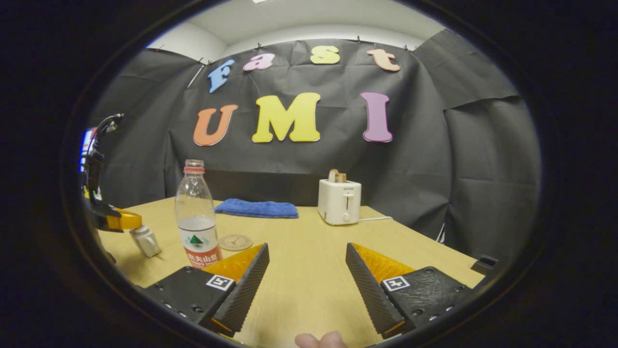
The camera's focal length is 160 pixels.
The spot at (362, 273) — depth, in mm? 96 mm
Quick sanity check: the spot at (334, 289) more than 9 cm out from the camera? yes
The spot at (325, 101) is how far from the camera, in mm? 714 mm
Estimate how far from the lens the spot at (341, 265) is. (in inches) 11.2 in
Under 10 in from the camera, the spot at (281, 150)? no
